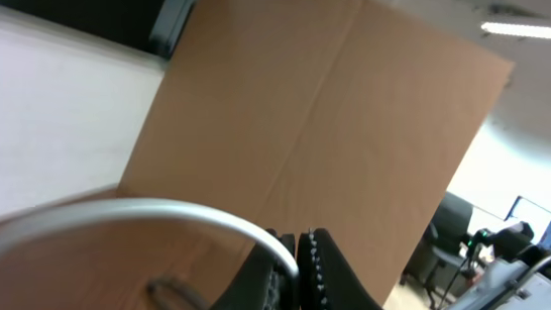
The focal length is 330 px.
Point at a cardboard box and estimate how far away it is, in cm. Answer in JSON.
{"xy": [321, 106], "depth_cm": 86.8}
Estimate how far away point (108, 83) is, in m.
0.732
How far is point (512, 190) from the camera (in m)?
3.407
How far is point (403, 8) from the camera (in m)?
3.200
